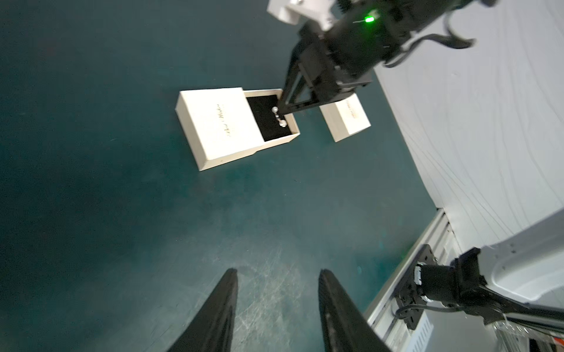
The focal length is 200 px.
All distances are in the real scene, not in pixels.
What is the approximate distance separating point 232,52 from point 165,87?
12.2 centimetres

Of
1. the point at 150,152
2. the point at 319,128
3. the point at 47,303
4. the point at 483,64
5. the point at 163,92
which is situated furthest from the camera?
the point at 483,64

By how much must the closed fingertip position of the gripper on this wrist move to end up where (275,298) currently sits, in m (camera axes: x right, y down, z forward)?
(-0.005, 0.094, 0.143)

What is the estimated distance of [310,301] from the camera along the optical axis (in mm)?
263

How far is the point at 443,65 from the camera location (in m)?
0.534

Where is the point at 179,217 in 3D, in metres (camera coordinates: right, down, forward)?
(-0.104, 0.045, 0.205)

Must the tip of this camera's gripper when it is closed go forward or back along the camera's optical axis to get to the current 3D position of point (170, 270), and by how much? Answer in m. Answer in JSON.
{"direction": "forward", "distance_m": 0.093}

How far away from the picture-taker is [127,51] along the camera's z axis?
0.722ft

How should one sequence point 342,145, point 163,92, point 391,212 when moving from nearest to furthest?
point 163,92, point 342,145, point 391,212

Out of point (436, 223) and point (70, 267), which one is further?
point (436, 223)

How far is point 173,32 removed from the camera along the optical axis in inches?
10.19

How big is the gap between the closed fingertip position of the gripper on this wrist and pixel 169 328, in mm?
152

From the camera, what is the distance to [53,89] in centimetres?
17.6

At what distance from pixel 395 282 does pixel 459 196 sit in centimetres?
38.2

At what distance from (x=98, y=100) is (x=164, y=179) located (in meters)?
0.093

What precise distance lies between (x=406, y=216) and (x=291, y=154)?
34.8 cm

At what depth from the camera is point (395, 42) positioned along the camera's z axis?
0.552 feet

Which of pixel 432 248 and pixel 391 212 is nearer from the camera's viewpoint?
pixel 391 212

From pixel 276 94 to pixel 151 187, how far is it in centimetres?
20.5

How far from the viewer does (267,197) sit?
27.0cm

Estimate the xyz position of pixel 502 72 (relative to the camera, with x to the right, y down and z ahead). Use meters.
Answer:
(0.523, -0.216, 0.462)

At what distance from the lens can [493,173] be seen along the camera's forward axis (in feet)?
1.675

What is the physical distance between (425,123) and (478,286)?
0.430m

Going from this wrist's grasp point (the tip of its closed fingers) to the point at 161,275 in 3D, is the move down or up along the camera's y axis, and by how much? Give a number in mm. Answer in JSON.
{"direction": "down", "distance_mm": 41}

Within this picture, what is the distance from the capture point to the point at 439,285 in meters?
0.371

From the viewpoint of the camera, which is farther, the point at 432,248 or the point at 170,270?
the point at 432,248

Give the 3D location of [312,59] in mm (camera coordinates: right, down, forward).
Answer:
(32, -100, 189)
